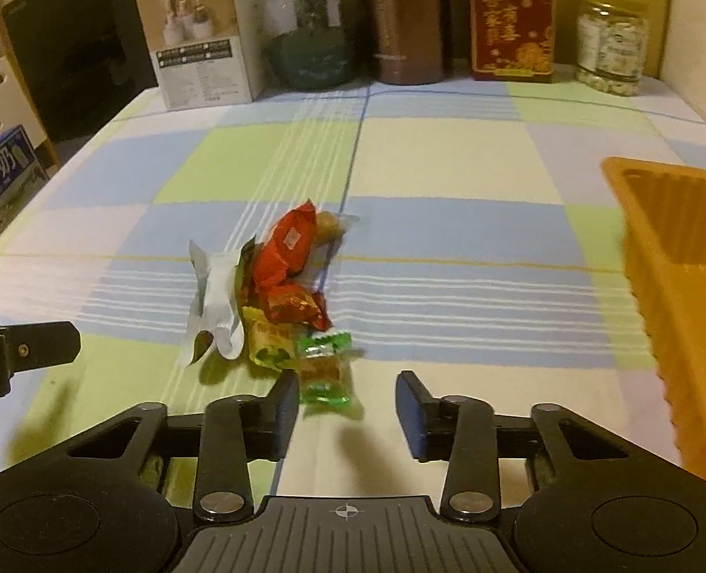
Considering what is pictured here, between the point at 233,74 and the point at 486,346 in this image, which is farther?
the point at 233,74

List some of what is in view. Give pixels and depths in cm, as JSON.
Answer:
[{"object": "green candy", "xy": [325, 369], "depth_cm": 20.7}, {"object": "brown canister", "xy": [404, 11], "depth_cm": 42.0}, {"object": "red wrapper", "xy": [288, 244], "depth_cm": 25.9}, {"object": "yellow-green candy", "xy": [271, 340], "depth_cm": 22.0}, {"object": "cardboard box", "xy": [203, 34], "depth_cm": 42.6}, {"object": "red box", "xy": [512, 17], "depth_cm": 40.6}]

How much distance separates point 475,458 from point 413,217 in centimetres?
24.7

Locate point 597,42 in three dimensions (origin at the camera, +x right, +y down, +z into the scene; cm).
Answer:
(31.2, -30.6, 40.6)

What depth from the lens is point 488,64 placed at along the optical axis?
18.05 inches

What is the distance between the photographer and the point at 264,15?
44.2cm

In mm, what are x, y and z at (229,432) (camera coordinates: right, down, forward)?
(-25, 30, 80)

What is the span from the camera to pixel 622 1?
35.3 centimetres

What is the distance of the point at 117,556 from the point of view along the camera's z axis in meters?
0.041

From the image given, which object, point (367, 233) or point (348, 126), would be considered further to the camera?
point (348, 126)

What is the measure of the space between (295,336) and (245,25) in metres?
0.410

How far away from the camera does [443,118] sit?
412 millimetres

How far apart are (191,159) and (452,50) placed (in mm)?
378

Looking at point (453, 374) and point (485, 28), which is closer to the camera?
point (453, 374)

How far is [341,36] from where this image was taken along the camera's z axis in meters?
0.452

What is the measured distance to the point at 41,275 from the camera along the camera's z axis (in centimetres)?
30.2

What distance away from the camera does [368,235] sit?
11.60 inches

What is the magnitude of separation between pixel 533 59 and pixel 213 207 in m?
0.418
